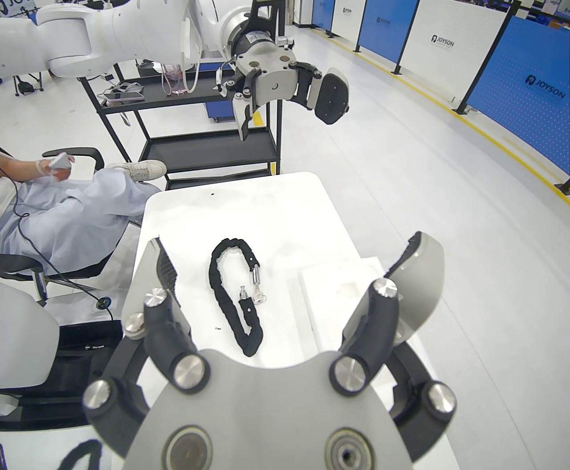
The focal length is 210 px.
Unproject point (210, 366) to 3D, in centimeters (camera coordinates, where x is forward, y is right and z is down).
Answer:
(6.0, -1.9, 4.1)

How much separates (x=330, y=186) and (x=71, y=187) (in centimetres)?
153.0

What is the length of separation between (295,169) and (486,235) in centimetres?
152.0

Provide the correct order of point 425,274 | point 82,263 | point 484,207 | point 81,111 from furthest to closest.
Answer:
1. point 81,111
2. point 484,207
3. point 82,263
4. point 425,274

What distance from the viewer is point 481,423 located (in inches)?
30.01

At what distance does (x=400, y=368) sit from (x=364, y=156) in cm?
218.9

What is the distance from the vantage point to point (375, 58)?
4.196 meters

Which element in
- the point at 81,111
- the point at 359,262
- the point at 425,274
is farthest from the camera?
the point at 81,111

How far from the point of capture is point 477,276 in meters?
1.199

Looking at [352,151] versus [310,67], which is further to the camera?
[352,151]

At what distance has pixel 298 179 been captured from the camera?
77.3cm

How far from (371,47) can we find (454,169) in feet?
12.731

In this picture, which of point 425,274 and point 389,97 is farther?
point 389,97

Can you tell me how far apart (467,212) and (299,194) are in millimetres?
1616

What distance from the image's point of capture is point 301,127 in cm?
231.4

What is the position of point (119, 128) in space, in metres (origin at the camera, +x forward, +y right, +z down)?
(2.184, -1.664, -1.043)

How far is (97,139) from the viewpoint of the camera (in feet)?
6.610

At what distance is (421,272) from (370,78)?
4.597m

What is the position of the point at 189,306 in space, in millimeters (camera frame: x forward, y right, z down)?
(496, -205, 188)

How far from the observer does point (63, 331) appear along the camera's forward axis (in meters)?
0.673

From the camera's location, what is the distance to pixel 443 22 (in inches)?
109.23

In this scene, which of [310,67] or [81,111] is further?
[81,111]

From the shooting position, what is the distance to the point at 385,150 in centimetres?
207.1
